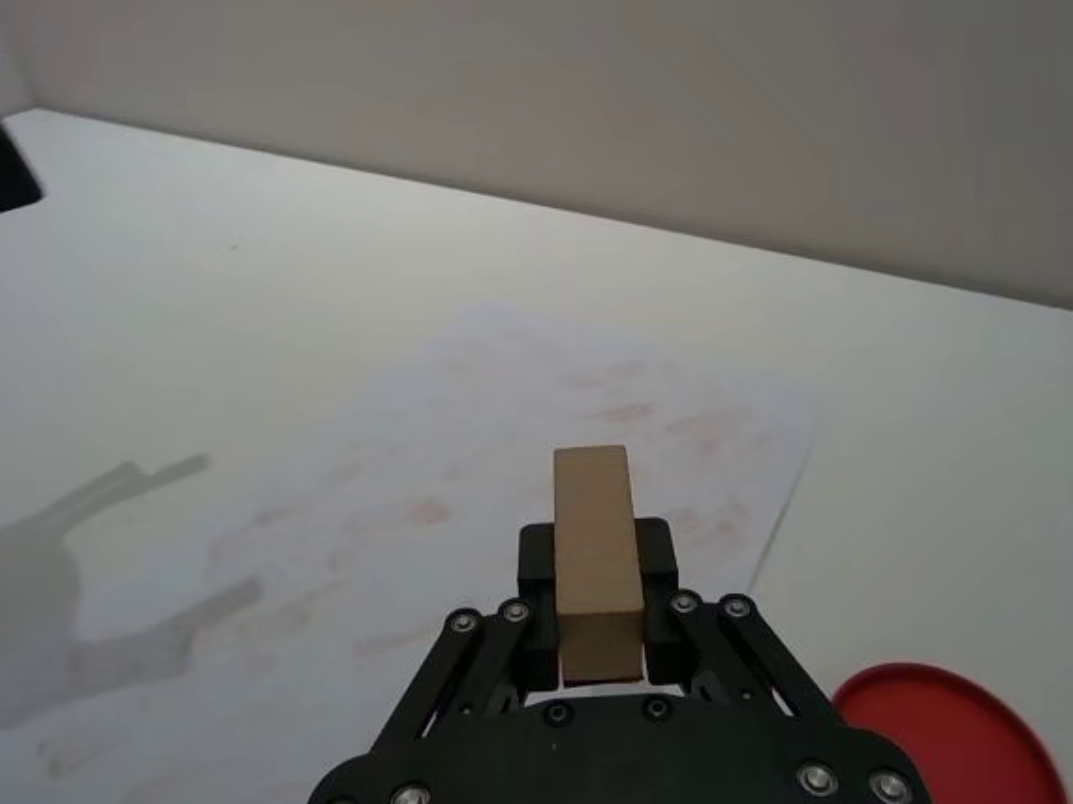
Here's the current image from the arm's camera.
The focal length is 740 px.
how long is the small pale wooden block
5.2cm.
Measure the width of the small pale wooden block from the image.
1.7cm.
